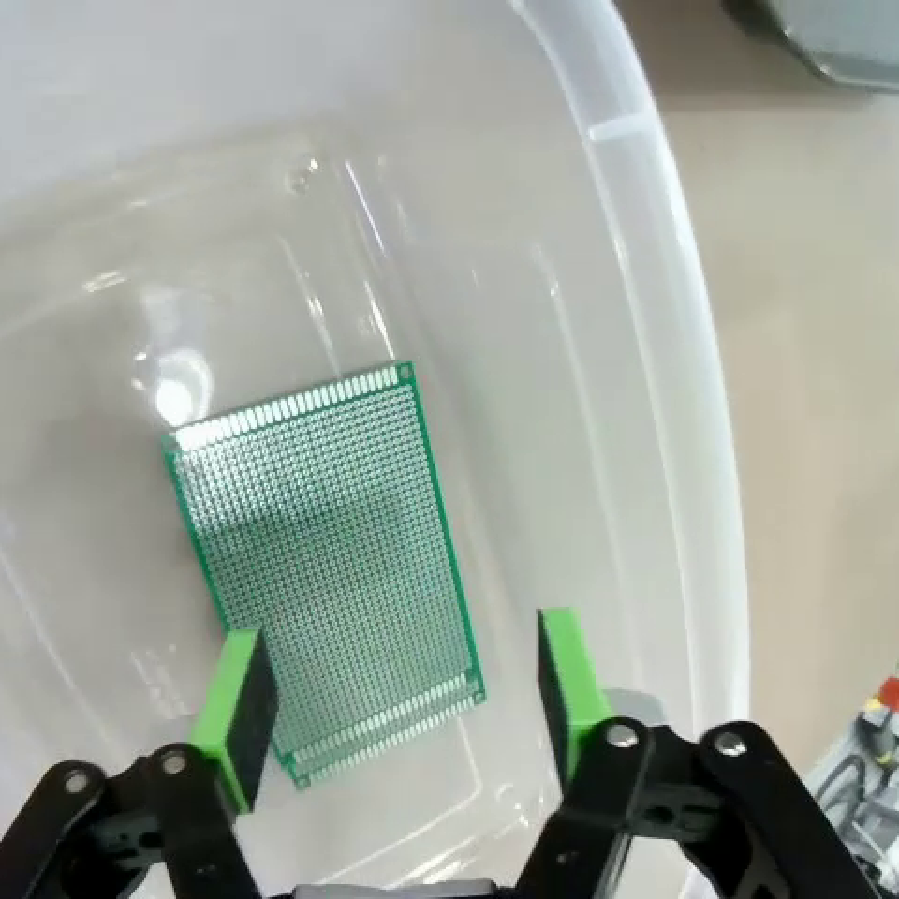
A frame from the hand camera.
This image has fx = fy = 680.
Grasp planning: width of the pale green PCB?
8.3cm
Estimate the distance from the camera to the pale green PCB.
Somewhere near 21.8cm.
